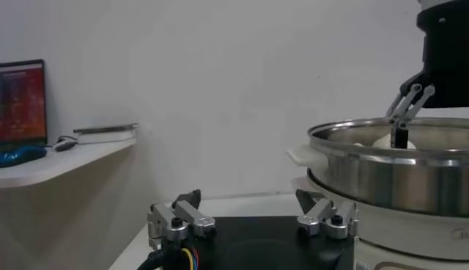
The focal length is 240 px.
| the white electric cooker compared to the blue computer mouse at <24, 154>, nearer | The white electric cooker. |
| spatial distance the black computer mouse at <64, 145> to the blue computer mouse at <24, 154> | 11.6 cm. |
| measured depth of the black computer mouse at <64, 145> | 60.6 cm. |
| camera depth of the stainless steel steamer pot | 26.1 cm. |
